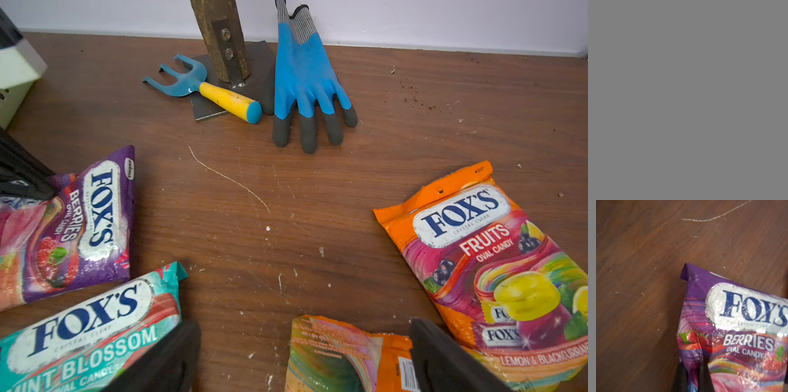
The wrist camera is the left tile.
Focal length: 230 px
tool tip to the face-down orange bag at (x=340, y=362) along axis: 35 millimetres.
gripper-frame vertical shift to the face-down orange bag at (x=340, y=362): Down 77 millimetres.
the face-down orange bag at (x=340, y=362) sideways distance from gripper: Right 31 millimetres.
